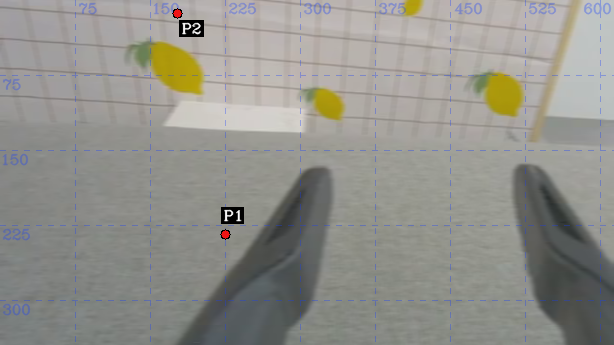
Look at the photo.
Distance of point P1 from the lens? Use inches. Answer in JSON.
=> {"answer_in": 9.5}
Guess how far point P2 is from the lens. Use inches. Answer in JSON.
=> {"answer_in": 30.3}
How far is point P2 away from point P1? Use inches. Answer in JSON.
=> {"answer_in": 24.4}
